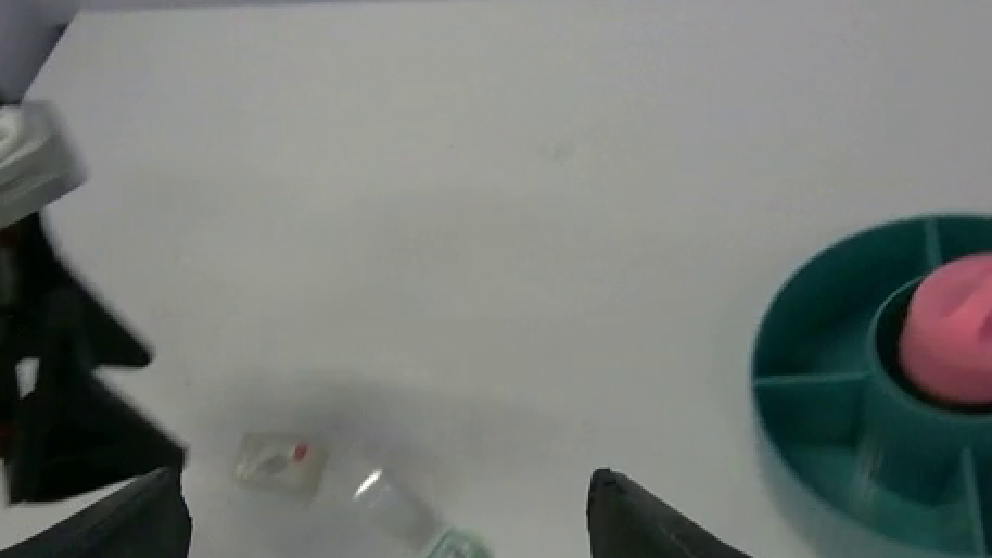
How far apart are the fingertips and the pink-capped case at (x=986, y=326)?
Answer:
224 mm
